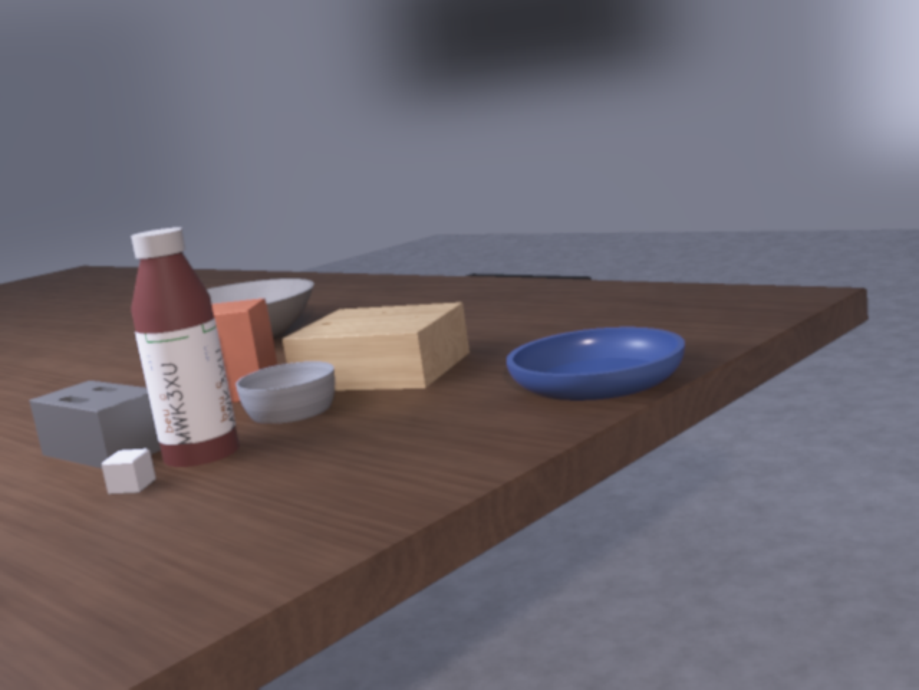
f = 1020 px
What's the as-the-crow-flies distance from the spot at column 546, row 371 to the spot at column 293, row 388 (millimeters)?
178 mm
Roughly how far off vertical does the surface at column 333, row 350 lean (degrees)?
0 deg
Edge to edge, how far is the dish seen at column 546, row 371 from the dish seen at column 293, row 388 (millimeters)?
122 mm
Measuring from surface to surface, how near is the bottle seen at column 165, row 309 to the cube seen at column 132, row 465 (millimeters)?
21 mm
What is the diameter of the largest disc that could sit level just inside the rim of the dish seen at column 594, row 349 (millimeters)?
111 mm
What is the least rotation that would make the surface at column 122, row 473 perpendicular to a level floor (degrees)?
0 deg
